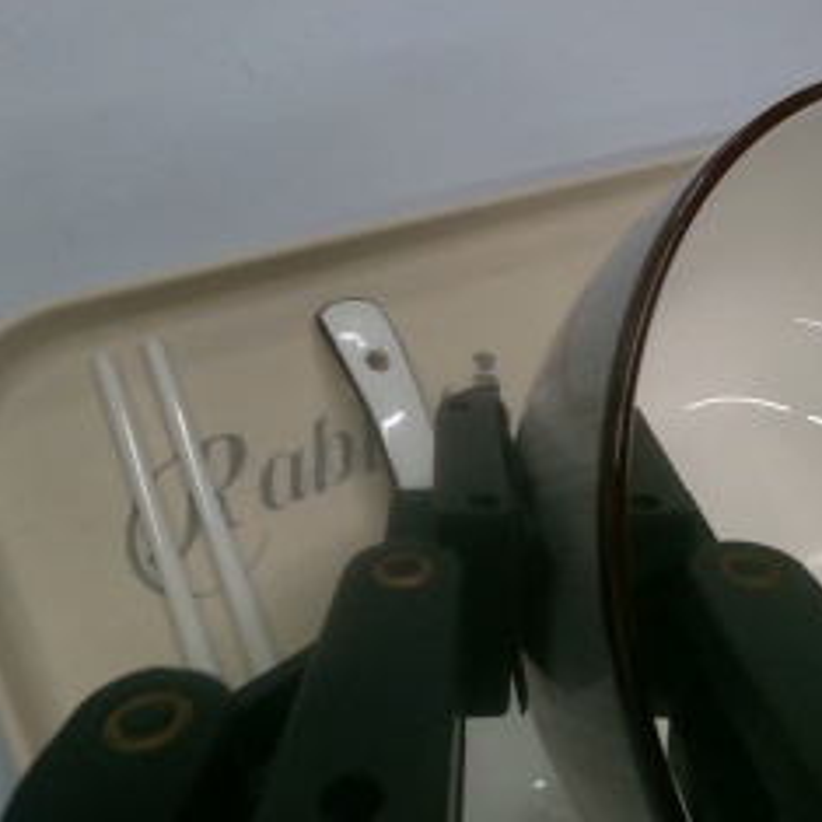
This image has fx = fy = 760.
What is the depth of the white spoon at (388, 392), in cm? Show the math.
Actual size ≈ 1.4 cm
Opposite edges: (365, 403), (416, 380)
Apparent size = √((416 - 365)² + (403 - 380)²) = 56 px
Depth = focal length · actual size / apparent size = 760 · 1.4 / 56 = 19.0 cm
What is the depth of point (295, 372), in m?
0.180
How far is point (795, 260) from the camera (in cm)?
13.3
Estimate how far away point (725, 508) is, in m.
0.152
